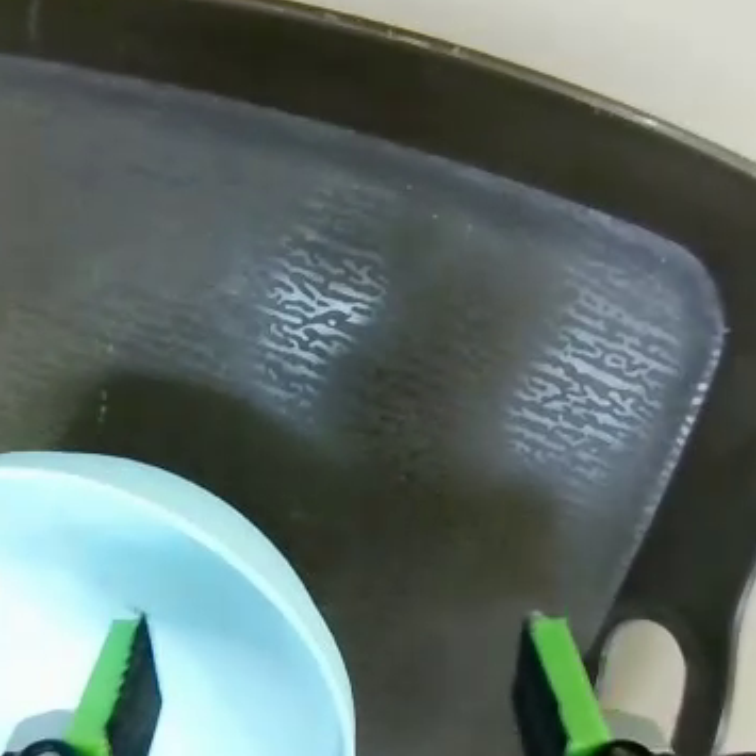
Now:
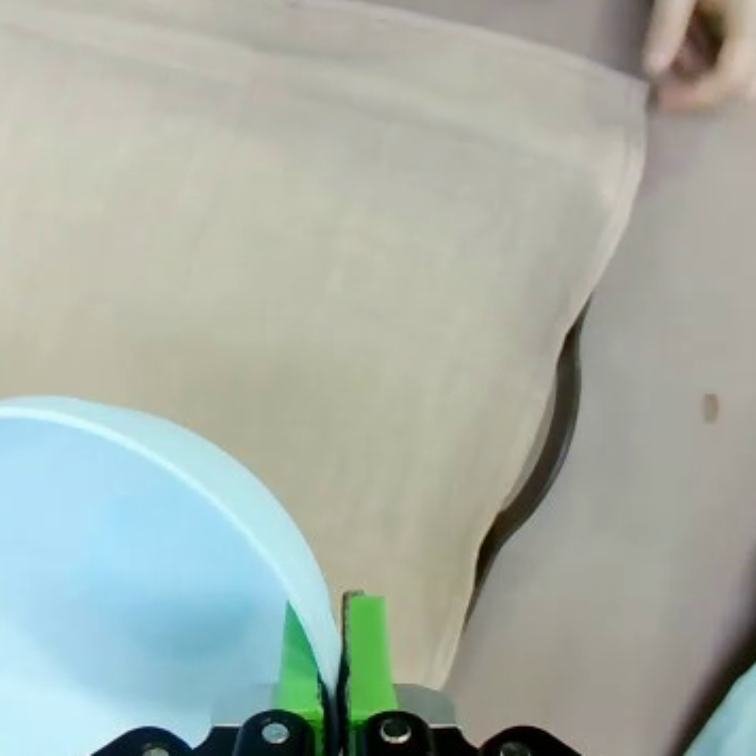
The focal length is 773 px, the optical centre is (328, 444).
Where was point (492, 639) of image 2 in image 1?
out of view
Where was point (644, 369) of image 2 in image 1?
out of view
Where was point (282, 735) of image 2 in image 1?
on the gripper
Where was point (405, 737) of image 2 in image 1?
on the gripper
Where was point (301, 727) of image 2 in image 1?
on the gripper
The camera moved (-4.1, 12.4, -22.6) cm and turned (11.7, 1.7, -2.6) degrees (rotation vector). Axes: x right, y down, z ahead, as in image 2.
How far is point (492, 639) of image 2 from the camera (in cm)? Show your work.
In image 1: out of view, so can't triangulate
Estimated depth ≈ 41.9 cm
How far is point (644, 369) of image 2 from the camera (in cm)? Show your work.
In image 1: out of view, so can't triangulate
Estimated depth ≈ 39.5 cm
